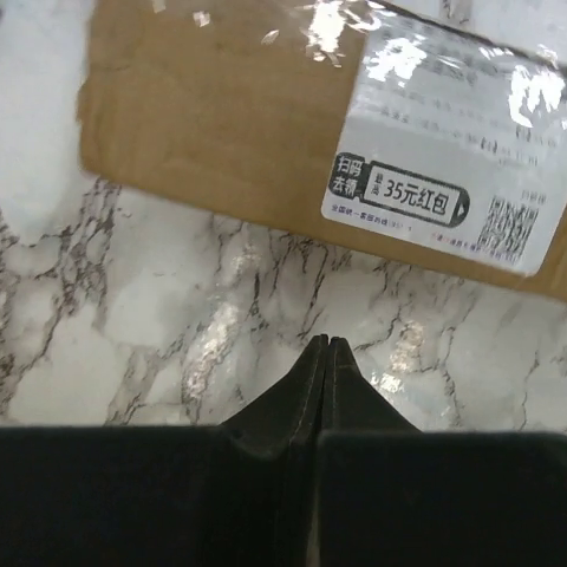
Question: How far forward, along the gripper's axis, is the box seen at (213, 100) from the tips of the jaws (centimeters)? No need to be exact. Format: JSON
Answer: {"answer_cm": 5}

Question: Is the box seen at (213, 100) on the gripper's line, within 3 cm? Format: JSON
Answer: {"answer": false}

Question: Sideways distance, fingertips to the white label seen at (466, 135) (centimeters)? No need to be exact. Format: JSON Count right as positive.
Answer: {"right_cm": 4}

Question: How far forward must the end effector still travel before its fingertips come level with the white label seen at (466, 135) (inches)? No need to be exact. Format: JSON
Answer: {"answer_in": 2}

